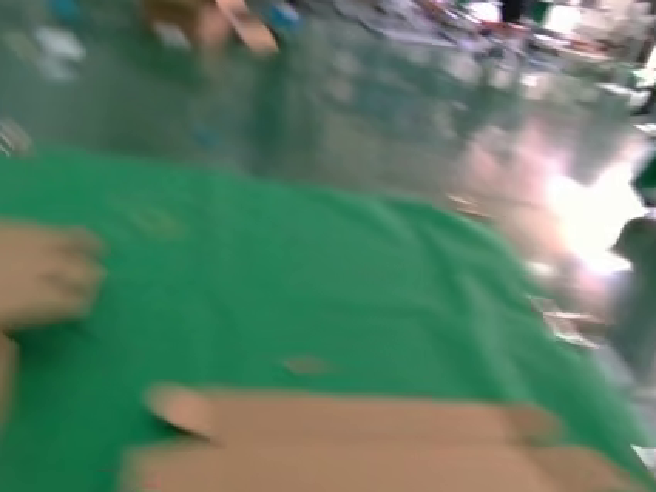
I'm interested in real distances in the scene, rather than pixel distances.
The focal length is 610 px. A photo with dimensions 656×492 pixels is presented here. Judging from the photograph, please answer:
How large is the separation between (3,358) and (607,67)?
6187mm

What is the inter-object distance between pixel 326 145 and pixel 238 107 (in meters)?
0.547

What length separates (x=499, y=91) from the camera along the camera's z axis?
4944mm

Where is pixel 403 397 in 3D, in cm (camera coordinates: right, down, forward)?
(6.1, 12.3, 48.9)

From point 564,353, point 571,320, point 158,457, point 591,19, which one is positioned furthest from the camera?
point 591,19

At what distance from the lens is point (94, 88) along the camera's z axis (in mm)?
3016

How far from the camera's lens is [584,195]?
3.470m

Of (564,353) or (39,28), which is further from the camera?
(39,28)

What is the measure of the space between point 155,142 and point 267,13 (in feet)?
9.292

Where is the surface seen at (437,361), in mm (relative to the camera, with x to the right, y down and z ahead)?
(98, 104, 539)

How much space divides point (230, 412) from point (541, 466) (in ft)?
0.739

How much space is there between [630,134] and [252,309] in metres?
4.856

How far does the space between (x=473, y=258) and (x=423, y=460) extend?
360 millimetres

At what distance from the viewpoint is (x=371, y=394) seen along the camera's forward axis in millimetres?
482

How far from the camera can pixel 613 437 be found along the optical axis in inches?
19.52

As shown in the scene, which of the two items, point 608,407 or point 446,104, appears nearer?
point 608,407

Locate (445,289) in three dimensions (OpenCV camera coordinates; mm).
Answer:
(127, 47, 654)

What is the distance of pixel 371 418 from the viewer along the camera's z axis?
17.78 inches

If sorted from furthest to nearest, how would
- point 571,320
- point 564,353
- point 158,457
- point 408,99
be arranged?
1. point 408,99
2. point 571,320
3. point 564,353
4. point 158,457

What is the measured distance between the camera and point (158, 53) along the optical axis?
376.6 centimetres

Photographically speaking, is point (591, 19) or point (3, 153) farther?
point (591, 19)

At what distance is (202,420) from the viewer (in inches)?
16.30

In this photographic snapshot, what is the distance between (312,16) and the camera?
5.535 metres
